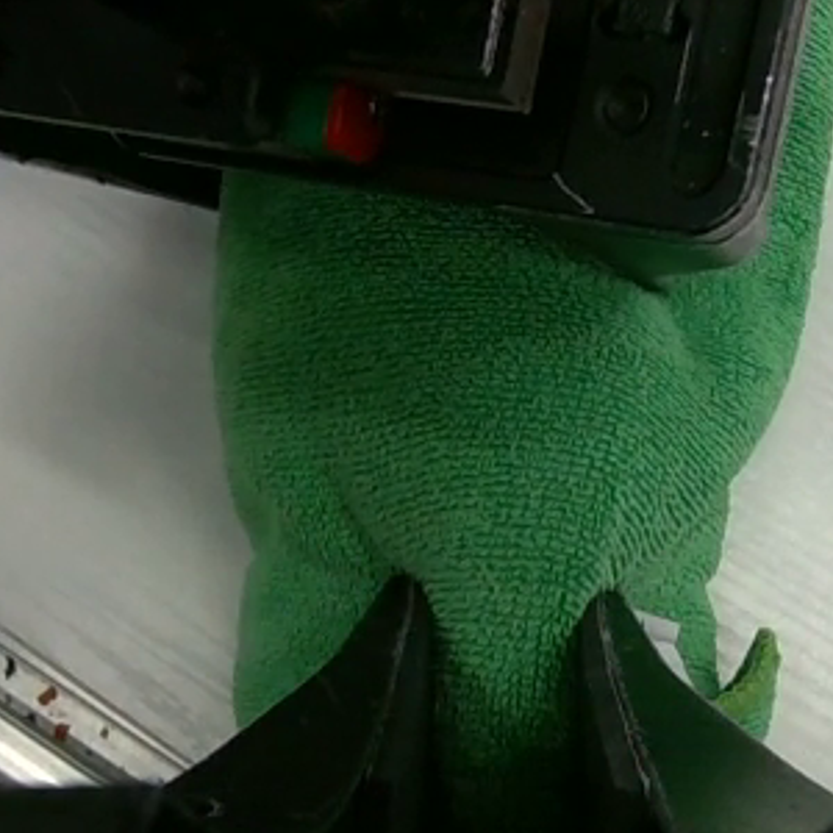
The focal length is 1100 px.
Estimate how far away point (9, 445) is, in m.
0.184
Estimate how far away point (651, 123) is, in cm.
8.6
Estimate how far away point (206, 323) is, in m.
0.191
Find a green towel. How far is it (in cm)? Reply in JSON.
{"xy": [459, 406], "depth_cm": 13.4}
